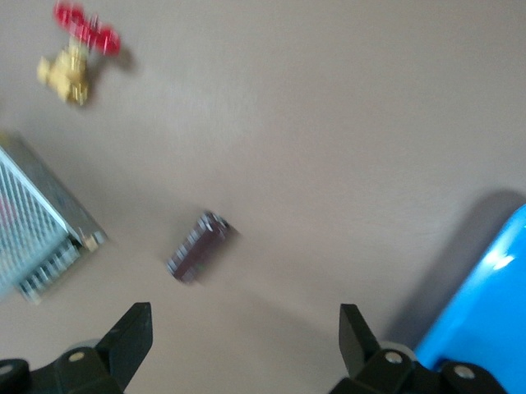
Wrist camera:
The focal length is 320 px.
Q1. As the frame is displayed, does the dark brown cylindrical capacitor sit down or up from the red-handled valve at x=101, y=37?
1) down
2) up
A1. 1

Q2. Is the perforated metal box at x=46, y=229 within reach for the gripper fingertips if they can only go 0.4 m in a straight line?
1) Yes
2) No
A2. 1

Q3. To bring the red-handled valve to the dark brown cylindrical capacitor, is the motion to the right or to the left in the image?
1) right
2) left
A3. 1

Q4. Does a forward translation of 0.2 m carry the gripper's fingertips past the point level with the red-handled valve?
1) Yes
2) No
A4. 1

